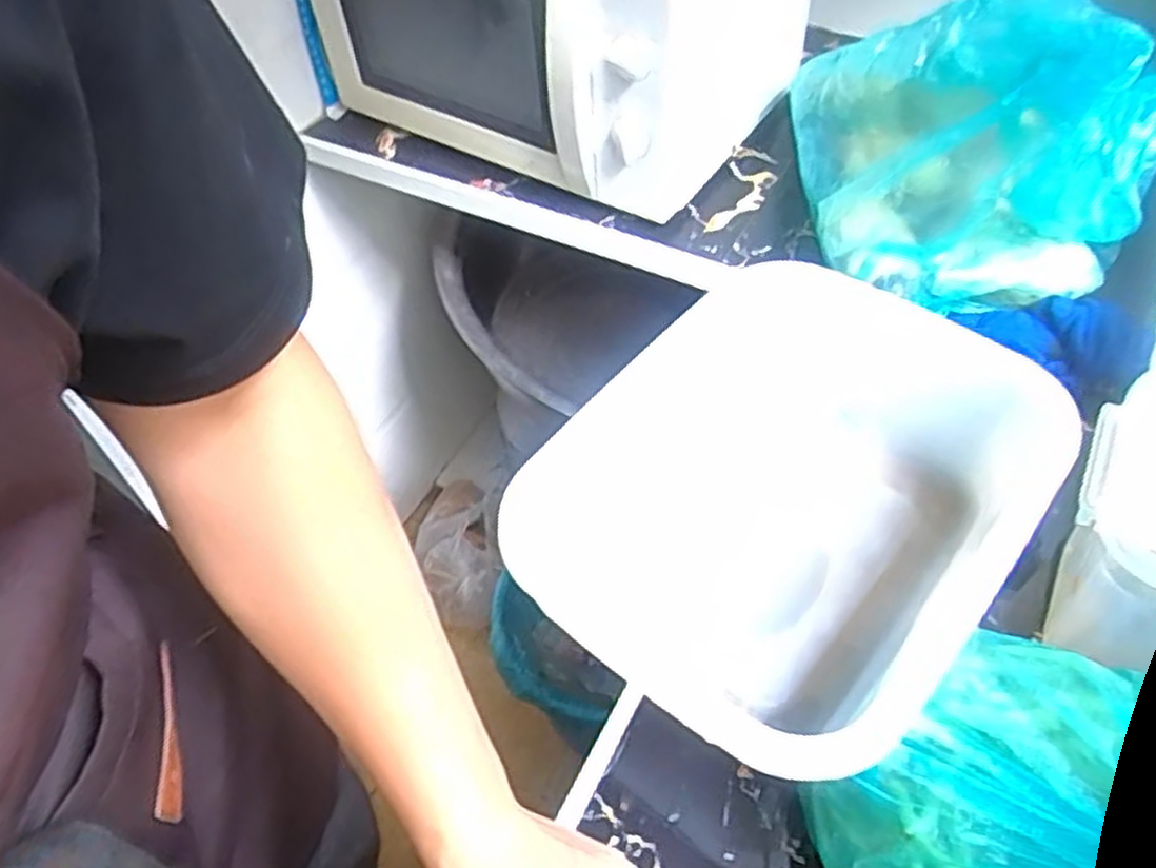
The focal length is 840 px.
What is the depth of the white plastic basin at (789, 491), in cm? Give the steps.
Opposite edges: (923, 309), (659, 708)
Actual size ≈ 29.4 cm
Apparent size = √((923 - 659)² + (708 - 309)²) = 478 px
Distance from the camera = focal length · actual size / apparent size = 840 · 29.4 / 478 = 51.7 cm
